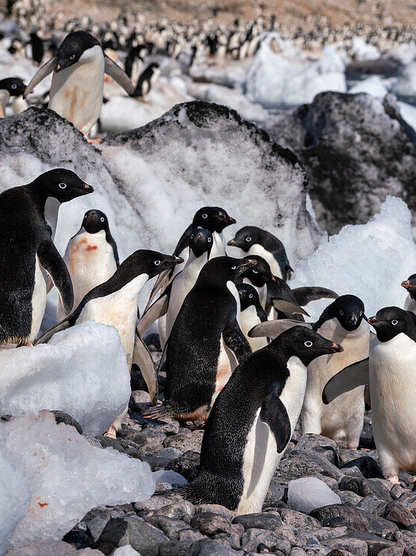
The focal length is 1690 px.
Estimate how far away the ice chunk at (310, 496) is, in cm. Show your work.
Opposite edges: (287, 498), (340, 498)
True size ≈ 22.3 cm
Size in pixels = 340 − 287 = 53 px
Distance = focal length × true size ÷ size in pixels = 1690 × 22.3 ÷ 53 = 711.1 cm
